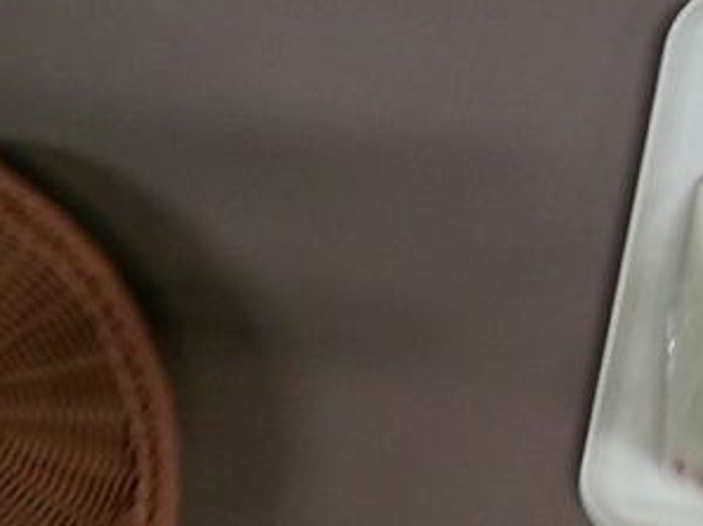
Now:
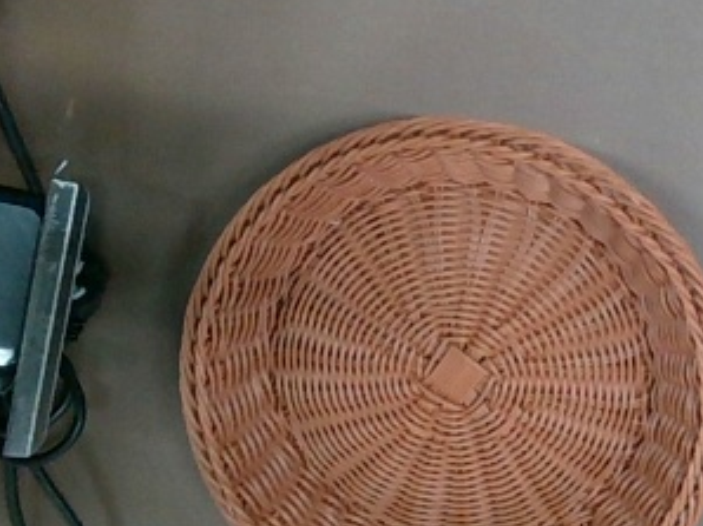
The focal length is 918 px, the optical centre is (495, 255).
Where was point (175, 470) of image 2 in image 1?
out of view
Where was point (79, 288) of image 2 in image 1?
out of view
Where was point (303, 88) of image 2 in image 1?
out of view
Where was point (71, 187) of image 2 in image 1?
out of view
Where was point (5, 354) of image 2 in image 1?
out of view
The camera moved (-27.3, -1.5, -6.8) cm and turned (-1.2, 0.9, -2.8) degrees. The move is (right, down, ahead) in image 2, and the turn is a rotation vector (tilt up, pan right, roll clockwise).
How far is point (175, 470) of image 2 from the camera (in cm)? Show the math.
Match in image 1: out of view, so can't triangulate
Depth by eye ≈ 56.8 cm
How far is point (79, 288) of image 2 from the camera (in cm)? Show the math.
Match in image 1: out of view, so can't triangulate
Depth by eye ≈ 51.9 cm
